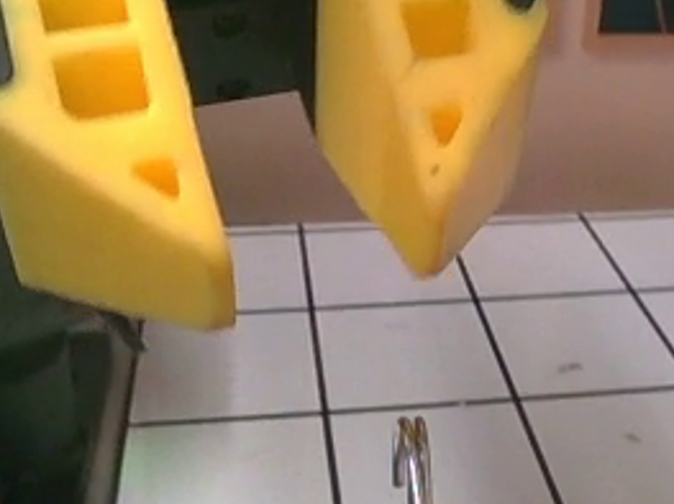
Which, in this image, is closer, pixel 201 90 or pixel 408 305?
pixel 201 90

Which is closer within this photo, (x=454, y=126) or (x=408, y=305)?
(x=454, y=126)

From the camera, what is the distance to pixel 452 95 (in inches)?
5.08

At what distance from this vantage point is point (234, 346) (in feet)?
1.883

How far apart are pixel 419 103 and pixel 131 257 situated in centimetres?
4.0

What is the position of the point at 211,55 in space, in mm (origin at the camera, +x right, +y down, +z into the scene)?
(-23, -36, 186)

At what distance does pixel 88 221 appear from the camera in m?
0.123

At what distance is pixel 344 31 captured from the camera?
15.0 cm

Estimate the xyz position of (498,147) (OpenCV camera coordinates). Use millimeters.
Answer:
(21, -14, 133)

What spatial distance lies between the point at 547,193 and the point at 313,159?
0.622 ft

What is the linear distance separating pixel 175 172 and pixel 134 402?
0.426 m

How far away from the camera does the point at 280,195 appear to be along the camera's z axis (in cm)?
74.9

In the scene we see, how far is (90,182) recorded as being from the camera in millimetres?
119

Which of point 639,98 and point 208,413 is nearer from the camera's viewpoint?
point 208,413

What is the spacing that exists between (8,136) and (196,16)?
6.8 cm

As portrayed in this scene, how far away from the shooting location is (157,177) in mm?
123

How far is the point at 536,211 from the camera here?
795 mm
